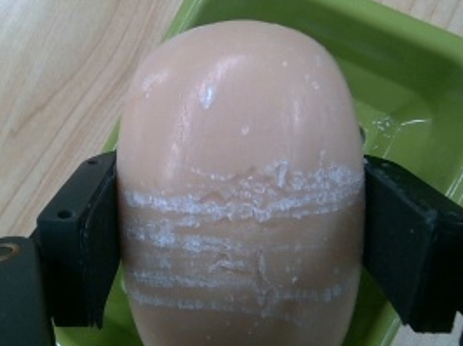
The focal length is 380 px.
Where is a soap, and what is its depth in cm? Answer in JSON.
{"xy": [239, 200], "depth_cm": 6.9}
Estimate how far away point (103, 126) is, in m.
0.148
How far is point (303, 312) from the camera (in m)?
0.072
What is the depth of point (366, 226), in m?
0.083
